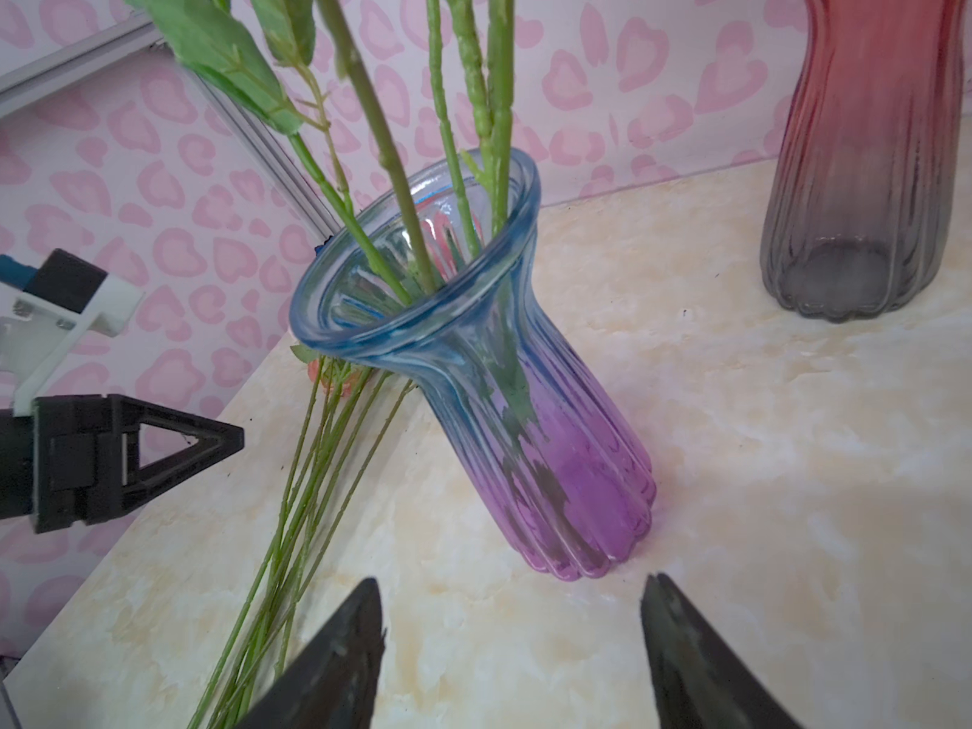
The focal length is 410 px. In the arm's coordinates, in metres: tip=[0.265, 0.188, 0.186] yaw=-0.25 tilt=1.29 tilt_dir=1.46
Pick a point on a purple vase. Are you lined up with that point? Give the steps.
Purple vase: at (552, 454)
Where the gripper would land if lowered straight down: (654, 709)
Offset right in the image ≈ -0.004 m
Offset up in the image ≈ 0.074 m
Image right, in the arm's axes = (cos(yaw), sin(yaw)) = (cos(-0.25), sin(-0.25)) = (0.969, -0.247)
Image up, in the arm's axes = (-sin(yaw), cos(yaw)) = (0.247, 0.969)
Move = offset right × image right + offset up × image up = -0.004 × (0.969, -0.247) + 0.074 × (0.247, 0.969) = (0.014, 0.073) m
Goal = tip + move = (0.265, 0.188) + (0.014, 0.073) = (0.279, 0.261) m
Distance to move = √(0.014² + 0.073²) = 0.074 m
Lined up (within 0.02 m)? 0.074 ≥ 0.02, so no
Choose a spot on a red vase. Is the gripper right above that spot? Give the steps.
Red vase: at (860, 201)
Where the gripper would land if lowered straight down: (654, 709)
Offset right in the image ≈ 0.190 m
Offset up in the image ≈ 0.201 m
Image right, in the arm's axes = (cos(yaw), sin(yaw)) = (cos(-0.25), sin(-0.25)) = (0.969, -0.247)
Image up, in the arm's axes = (-sin(yaw), cos(yaw)) = (0.247, 0.969)
Move = offset right × image right + offset up × image up = 0.190 × (0.969, -0.247) + 0.201 × (0.247, 0.969) = (0.234, 0.148) m
Goal = tip + move = (0.265, 0.188) + (0.234, 0.148) = (0.499, 0.336) m
Distance to move = √(0.234² + 0.148²) = 0.277 m
Lined up (within 0.02 m)? 0.277 ≥ 0.02, so no
